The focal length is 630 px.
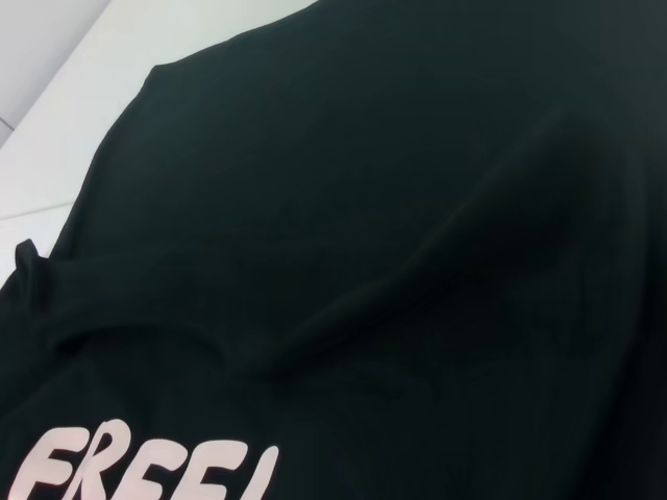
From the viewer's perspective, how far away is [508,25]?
1.300ft

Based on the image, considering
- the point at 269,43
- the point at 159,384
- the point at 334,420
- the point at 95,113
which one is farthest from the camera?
the point at 95,113

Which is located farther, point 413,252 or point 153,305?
point 153,305

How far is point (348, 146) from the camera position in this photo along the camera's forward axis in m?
0.41

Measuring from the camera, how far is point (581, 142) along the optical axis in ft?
0.99

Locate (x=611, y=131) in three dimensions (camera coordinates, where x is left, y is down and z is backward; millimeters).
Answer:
(-127, -56, -299)

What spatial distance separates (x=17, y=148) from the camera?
79.0 cm

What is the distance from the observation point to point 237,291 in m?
0.37

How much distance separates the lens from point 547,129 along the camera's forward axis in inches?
12.50

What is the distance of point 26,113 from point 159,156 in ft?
1.48

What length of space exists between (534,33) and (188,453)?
12.03 inches

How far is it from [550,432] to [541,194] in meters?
0.11

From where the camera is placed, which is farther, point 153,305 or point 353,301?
point 153,305

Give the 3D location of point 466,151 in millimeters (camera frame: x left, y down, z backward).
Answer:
(-69, -55, -346)

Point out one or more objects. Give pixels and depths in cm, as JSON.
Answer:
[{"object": "lettering", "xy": [146, 465], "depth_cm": 33.0}, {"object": "black shirt", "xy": [364, 207], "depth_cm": 36.5}]

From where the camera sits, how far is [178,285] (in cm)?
40.6

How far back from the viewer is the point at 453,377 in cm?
26.8
